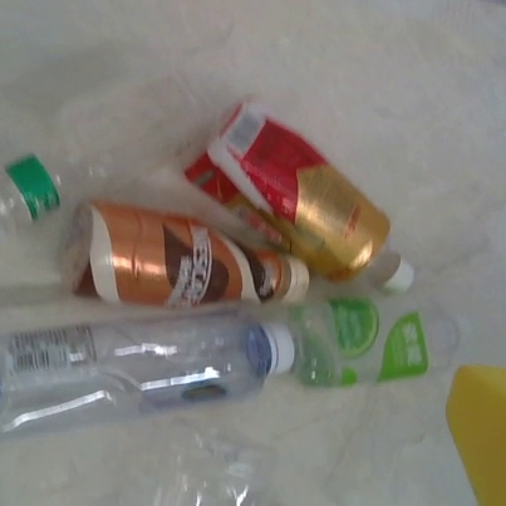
If you trim the photo inward from its left edge, which gets cut off first, the red bottle at <299, 197> or the brown bottle at <181, 263>? the brown bottle
To bring the red bottle at <299, 197> horizontally closer to the green-cap bottle at <15, 190>, is moving it rightward in the image the wrong way? yes
Suppose a light puff of air blows the brown bottle at <181, 263> slightly toward the camera's left. Do the brown bottle at <181, 263> and the green-cap bottle at <15, 190> end up further apart or closer together? closer together
